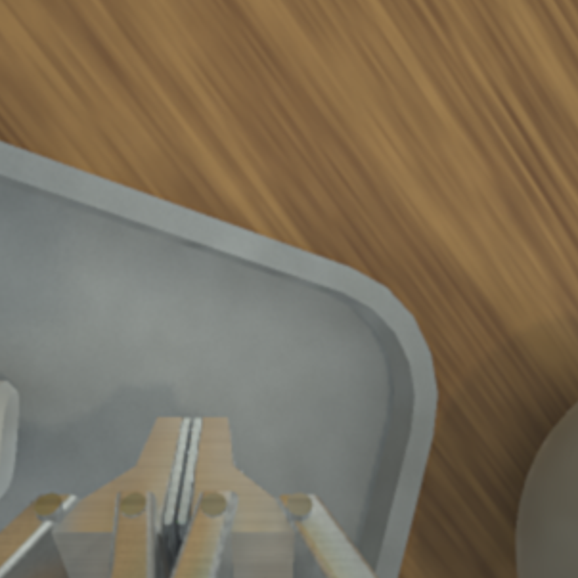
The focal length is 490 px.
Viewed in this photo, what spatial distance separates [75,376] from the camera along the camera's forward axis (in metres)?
0.134

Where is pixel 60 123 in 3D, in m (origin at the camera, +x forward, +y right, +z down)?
(0.138, -0.065, -0.047)

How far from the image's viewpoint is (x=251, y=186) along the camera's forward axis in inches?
6.12

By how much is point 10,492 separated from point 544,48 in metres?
0.235

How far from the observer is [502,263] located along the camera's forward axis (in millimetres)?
184

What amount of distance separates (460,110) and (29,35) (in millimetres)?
142

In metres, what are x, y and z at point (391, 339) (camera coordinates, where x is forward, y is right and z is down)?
(0.156, 0.032, 0.016)

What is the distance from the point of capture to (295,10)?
163 millimetres

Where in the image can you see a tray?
[79, 360]

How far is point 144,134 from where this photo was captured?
0.146 metres

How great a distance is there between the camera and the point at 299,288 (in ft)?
0.510

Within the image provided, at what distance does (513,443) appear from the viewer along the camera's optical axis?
18.2 centimetres

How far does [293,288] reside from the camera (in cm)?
15.5
